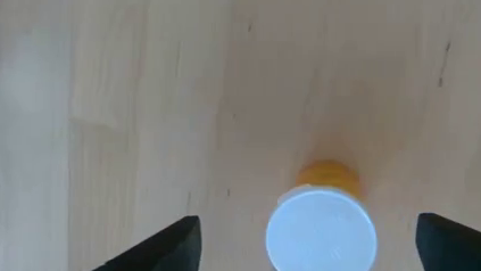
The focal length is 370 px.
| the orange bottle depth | 15 centimeters. |
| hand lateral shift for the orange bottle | 1 centimeter right. |
